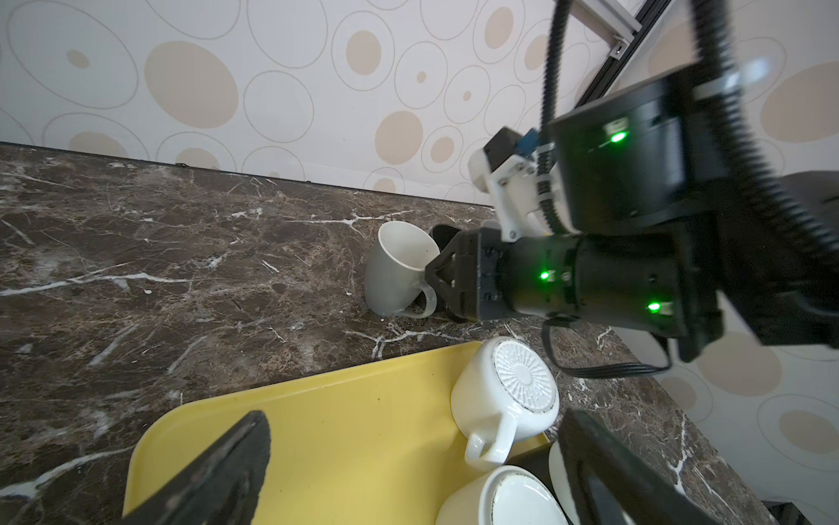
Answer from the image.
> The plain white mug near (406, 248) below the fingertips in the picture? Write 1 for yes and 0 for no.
0
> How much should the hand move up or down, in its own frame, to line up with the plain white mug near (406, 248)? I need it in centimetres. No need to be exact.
7 centimetres down
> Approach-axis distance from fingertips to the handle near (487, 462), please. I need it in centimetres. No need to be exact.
~9 centimetres
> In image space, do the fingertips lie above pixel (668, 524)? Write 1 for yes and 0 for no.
1
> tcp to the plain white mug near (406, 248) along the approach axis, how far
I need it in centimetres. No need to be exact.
~29 centimetres
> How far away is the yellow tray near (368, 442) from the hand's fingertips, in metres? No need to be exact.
~0.22 metres
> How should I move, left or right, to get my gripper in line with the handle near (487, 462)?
right
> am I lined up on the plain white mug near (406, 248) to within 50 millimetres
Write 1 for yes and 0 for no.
0
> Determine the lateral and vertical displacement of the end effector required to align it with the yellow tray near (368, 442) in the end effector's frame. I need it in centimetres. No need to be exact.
4 centimetres left, 18 centimetres down
